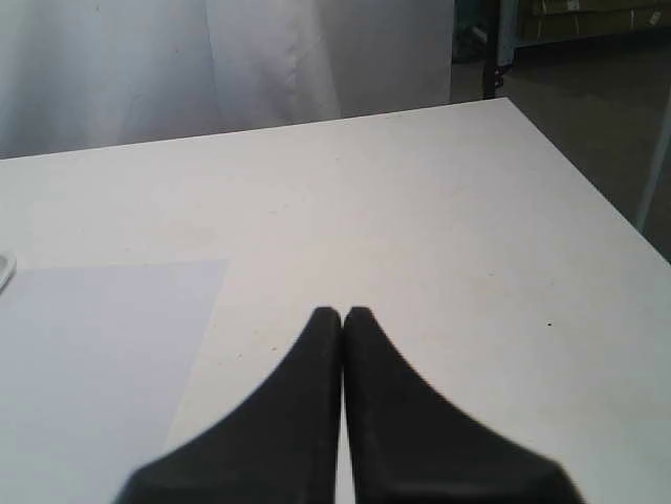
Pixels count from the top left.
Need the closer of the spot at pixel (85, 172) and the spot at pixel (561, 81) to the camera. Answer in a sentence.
Between the spot at pixel (85, 172) and the spot at pixel (561, 81), the one more in the foreground is the spot at pixel (85, 172).
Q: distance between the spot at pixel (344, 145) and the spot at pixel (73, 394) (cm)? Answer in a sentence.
The 3D distance between the spot at pixel (344, 145) and the spot at pixel (73, 394) comes to 38.4 cm.
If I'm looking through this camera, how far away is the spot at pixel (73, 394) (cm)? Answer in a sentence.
The depth of the spot at pixel (73, 394) is 33.4 cm.
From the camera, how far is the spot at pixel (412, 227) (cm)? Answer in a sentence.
The distance from the camera to the spot at pixel (412, 227) is 45.5 cm.
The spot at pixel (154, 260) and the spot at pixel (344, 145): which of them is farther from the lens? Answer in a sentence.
Between the spot at pixel (154, 260) and the spot at pixel (344, 145), the greater distance from the camera belongs to the spot at pixel (344, 145).
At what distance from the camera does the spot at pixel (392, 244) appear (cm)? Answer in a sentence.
From where the picture was taken, the spot at pixel (392, 244) is about 43.7 cm away.
